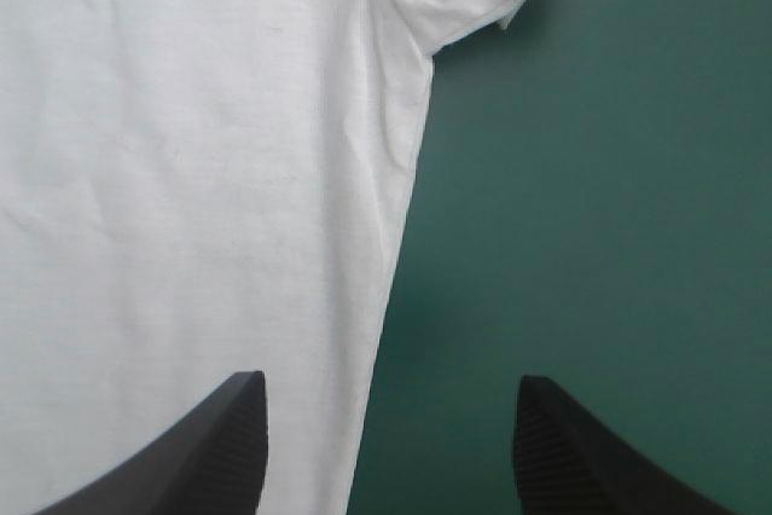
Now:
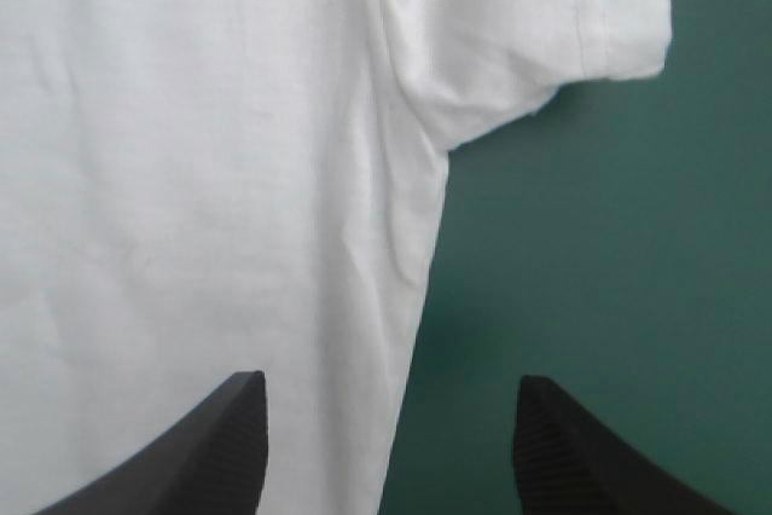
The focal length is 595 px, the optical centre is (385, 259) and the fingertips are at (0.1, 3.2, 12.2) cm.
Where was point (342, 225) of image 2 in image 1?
[343, 117]
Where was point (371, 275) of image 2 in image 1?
[368, 159]
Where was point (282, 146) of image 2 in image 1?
[290, 56]
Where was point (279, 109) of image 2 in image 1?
[288, 24]
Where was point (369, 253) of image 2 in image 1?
[366, 143]
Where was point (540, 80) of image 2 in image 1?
out of view
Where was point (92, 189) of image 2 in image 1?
[128, 89]
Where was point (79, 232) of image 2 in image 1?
[117, 127]
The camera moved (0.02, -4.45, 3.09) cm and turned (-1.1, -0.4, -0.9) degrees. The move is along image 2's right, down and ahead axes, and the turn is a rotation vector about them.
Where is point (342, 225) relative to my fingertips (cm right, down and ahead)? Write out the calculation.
Match in image 1: (343, 117)
Lens distortion: small
With the camera's turn undone = (343, 117) rotated by (1.1, 0.4, 0.9) degrees = (349, 104)
Disparity in y = 104 - 225 = -121 px
Pixels from centre = 104 - 259 = -155 px
Depth = (focal length · move down - pixels from centre · move ahead) / disparity = (595 · (-4.45) - (-155) · 3.09) / (-121) = (-2647.75 - (-478.95)) / (-121) = -2168.8 / (-121) = 17.9 cm
Right of the camera = (x - centre x) · depth / focal length = (342 - 385) · 17.9 / 595 = -1.3 cm
Down from the camera = (y - centre y) · depth / focal length = (225 - 259) · 17.9 / 595 = -1.0 cm
From the fingertips = (right, down, depth) - fingertips = (-1.3, -1.0, 17.9) - (0.1, 3.2, 12.2) = (-1.4, -4.2, 5.7) cm
Would the fingertips close on that exact spot? no
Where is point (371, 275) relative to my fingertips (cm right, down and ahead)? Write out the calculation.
Match in image 1: (368, 159)
Lens distortion: small
With the camera's turn undone = (368, 159) rotated by (1.1, 0.4, 0.9) degrees = (374, 147)
Disparity in y = 147 - 275 = -128 px
Pixels from centre = 147 - 259 = -112 px
Depth = (focal length · move down - pixels from centre · move ahead) / disparity = (595 · (-4.45) - (-112) · 3.09) / (-128) = (-2647.75 - (-346.08)) / (-128) = -2301.67 / (-128) = 18.0 cm
Right of the camera = (x - centre x) · depth / focal length = (371 - 385) · 18.0 / 595 = -0.4 cm
Down from the camera = (y - centre y) · depth / focal length = (275 - 259) · 18.0 / 595 = 0.5 cm
From the fingertips = (right, down, depth) - fingertips = (-0.4, 0.5, 18.0) - (0.1, 3.2, 12.2) = (-0.5, -2.7, 5.8) cm
Would the fingertips close on that exact spot? no
